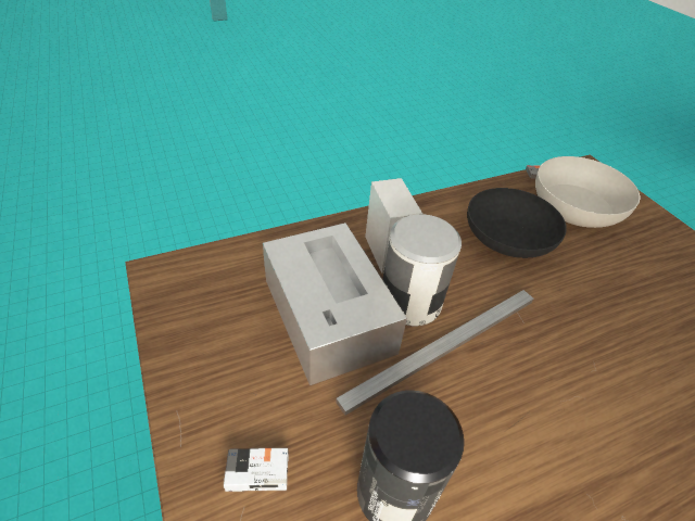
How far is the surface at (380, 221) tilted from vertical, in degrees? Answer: 0
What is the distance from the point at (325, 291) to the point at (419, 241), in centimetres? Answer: 11
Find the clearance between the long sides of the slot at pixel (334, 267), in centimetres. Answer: 4
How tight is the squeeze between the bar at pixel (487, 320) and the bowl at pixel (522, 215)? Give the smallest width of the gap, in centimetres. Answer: 5
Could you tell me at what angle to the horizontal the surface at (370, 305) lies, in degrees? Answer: 0
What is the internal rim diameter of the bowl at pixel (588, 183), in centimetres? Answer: 14
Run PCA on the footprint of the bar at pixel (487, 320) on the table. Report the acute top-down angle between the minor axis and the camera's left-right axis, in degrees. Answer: 53
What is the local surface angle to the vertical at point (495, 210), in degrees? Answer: 57
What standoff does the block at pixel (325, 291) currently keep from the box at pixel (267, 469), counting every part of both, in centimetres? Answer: 7
